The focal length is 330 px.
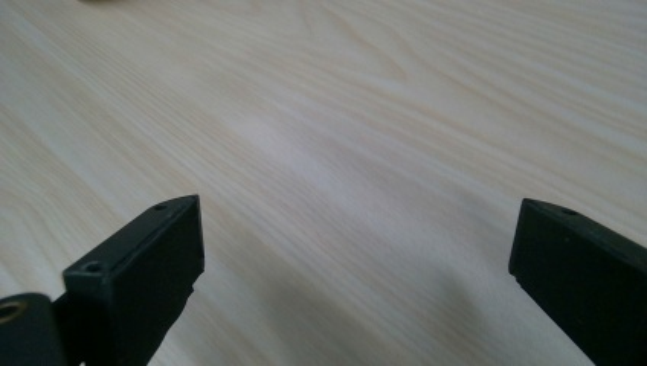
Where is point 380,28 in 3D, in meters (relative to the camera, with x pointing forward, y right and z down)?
(0.181, 0.032, -0.085)

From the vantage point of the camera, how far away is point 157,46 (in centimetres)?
18.2

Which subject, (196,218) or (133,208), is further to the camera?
(133,208)

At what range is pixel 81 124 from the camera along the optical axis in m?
0.157

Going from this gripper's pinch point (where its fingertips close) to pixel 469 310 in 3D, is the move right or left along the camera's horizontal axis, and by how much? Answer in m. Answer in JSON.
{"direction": "right", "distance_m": 0.041}

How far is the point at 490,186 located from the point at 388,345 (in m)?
0.074

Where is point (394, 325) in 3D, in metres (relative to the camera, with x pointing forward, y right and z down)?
(0.111, 0.024, 0.048)

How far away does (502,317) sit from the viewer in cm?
11.0

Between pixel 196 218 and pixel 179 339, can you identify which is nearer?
pixel 196 218

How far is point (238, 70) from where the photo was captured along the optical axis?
0.170 meters

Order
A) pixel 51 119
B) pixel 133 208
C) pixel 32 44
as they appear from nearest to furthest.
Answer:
pixel 133 208, pixel 51 119, pixel 32 44

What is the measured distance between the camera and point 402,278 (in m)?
0.118

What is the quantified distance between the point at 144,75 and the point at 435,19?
0.160m

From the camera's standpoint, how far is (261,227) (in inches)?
5.07

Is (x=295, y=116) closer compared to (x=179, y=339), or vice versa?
(x=179, y=339)

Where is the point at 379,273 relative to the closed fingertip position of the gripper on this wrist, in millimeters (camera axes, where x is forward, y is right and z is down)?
(6, 11, 26)

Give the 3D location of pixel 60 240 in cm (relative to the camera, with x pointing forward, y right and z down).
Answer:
(13.0, -10.3, 2.3)

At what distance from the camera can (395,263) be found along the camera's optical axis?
120 mm

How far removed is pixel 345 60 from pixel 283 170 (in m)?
0.071

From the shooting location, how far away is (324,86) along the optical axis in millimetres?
162

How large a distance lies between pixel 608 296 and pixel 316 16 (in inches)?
7.12

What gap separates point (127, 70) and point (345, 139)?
0.123 metres

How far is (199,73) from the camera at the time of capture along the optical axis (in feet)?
0.558

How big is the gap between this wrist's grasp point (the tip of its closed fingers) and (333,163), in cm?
3.2

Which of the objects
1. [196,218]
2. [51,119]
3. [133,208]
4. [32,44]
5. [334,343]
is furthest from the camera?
[32,44]

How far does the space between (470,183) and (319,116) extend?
7.1cm

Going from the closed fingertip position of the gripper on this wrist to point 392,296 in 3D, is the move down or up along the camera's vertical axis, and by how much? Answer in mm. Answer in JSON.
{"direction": "down", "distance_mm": 33}
